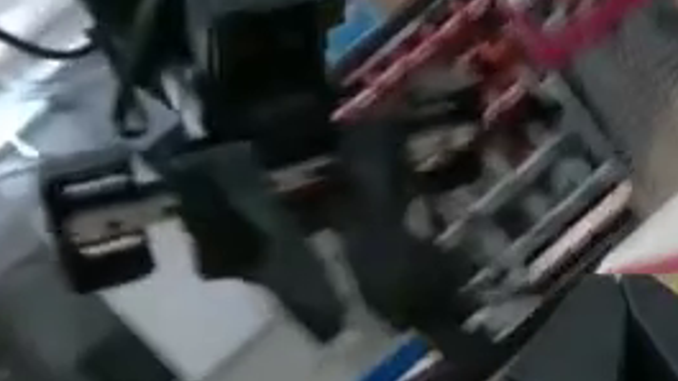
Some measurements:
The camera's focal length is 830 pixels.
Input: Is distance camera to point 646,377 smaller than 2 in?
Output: no
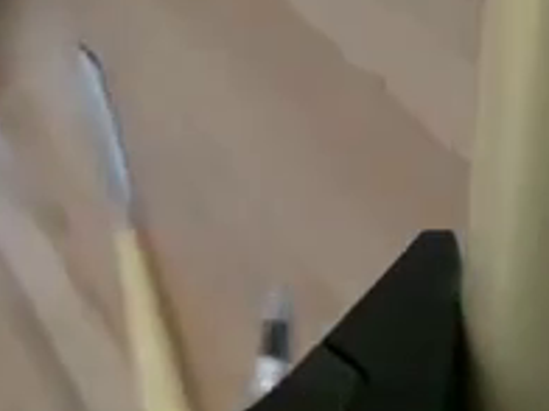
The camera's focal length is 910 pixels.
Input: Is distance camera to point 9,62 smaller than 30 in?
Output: yes
